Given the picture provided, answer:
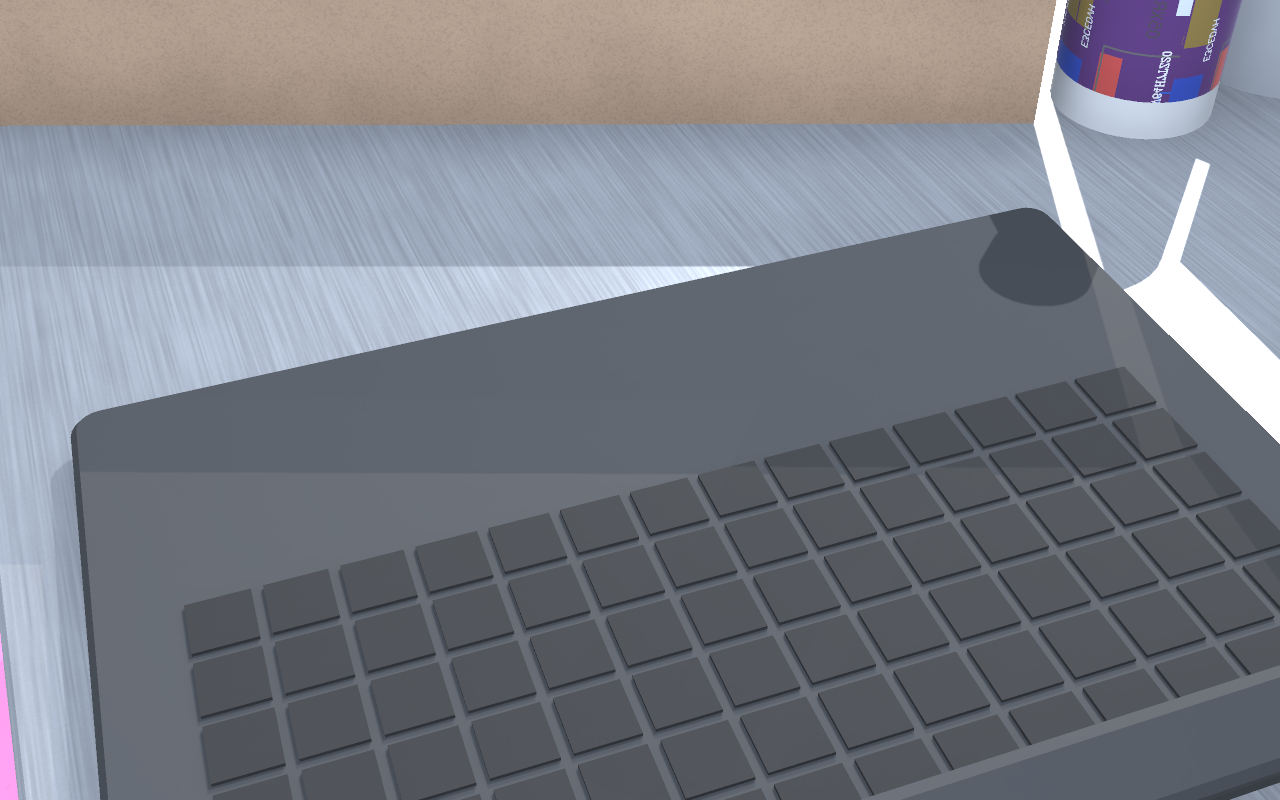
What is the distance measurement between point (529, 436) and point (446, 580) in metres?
0.056

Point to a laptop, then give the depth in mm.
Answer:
[704,551], 366 mm

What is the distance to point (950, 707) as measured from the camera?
32.9cm

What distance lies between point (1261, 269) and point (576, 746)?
28.9cm

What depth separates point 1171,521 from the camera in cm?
37.2

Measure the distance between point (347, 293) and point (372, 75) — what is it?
0.108 m

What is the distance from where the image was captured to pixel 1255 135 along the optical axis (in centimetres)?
53.8

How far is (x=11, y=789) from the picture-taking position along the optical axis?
135.6 centimetres

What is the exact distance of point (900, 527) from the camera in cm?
37.2

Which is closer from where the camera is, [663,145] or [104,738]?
[104,738]

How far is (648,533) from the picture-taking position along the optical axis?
0.372 m

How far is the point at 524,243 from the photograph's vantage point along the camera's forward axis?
492 millimetres

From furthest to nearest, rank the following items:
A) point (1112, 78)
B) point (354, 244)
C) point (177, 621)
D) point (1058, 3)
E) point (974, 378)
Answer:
point (1058, 3)
point (1112, 78)
point (354, 244)
point (974, 378)
point (177, 621)

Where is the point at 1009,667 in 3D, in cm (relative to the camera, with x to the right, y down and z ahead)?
(8.5, 6.1, 33.7)

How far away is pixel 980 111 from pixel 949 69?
0.072ft

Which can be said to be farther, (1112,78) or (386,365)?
(1112,78)

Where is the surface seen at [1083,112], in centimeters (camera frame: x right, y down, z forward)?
(16.4, -10.6, 54.2)

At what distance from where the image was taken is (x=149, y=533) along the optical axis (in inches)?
14.75
